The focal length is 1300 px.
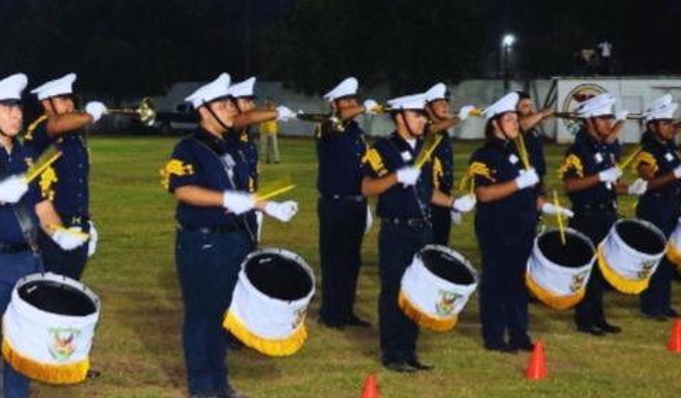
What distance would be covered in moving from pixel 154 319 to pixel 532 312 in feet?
12.1

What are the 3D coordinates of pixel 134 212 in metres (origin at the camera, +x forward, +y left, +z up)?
(23.14, 3.70, -0.25)

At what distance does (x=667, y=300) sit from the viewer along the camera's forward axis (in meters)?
12.9

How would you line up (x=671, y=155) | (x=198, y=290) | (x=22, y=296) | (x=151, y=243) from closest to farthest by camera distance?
(x=22, y=296) → (x=198, y=290) → (x=671, y=155) → (x=151, y=243)

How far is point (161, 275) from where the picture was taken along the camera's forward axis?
15303mm

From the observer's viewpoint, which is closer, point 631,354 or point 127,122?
point 631,354

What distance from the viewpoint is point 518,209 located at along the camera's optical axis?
10842mm

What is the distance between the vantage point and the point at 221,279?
8.56m

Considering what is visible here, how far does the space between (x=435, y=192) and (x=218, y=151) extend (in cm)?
385

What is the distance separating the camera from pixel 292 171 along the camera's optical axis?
115ft

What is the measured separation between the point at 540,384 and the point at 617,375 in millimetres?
762

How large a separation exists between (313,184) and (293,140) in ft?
110

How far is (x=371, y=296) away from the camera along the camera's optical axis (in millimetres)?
14140

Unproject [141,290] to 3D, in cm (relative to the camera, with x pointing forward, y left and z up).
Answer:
(1405, 216, -101)

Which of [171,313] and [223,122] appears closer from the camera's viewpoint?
[223,122]

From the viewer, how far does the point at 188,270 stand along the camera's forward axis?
859 centimetres

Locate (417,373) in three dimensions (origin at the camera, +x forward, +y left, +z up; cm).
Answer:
(997, -56, -130)

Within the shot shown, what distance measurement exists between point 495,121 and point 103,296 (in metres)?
4.88

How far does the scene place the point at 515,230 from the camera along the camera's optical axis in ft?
35.7

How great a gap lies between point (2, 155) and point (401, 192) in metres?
3.71

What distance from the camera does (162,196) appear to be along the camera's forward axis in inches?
1040

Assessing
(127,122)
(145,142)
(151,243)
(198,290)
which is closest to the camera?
(198,290)

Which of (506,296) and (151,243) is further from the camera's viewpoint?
(151,243)
